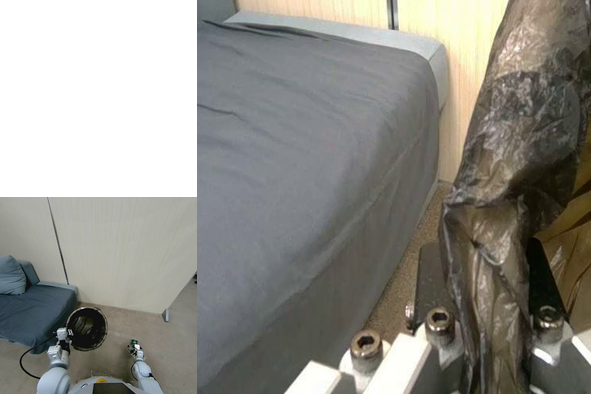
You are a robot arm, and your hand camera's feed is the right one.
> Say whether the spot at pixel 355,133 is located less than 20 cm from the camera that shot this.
no
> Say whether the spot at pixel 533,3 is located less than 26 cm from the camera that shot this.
yes
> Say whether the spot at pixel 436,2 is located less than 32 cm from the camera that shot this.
no
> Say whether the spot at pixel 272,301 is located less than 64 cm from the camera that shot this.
yes
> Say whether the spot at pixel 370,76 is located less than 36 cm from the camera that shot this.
no
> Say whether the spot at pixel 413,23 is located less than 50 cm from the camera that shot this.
no
